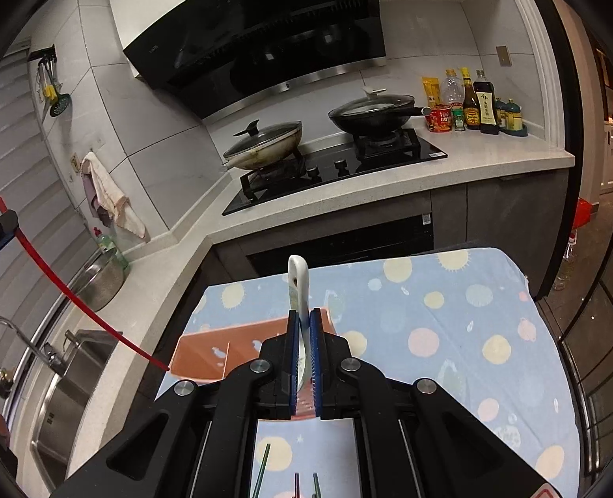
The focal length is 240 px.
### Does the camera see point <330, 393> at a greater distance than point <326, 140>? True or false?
False

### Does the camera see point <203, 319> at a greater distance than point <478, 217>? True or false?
False

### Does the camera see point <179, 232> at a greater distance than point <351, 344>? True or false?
True

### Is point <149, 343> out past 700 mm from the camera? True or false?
False

